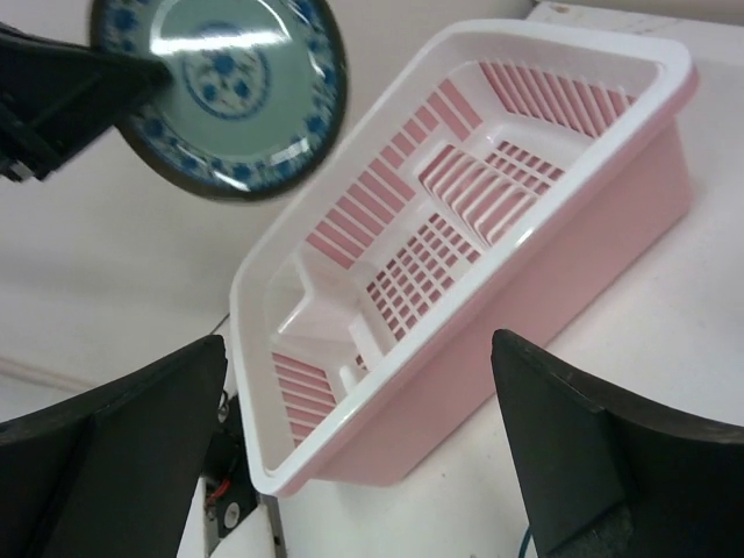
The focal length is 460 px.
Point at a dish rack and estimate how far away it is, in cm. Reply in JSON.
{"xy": [515, 169], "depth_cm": 51.8}
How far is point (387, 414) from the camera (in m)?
0.353
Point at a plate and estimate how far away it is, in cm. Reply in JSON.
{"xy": [247, 121], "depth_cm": 28.3}
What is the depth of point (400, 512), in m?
0.430
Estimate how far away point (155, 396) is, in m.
0.100
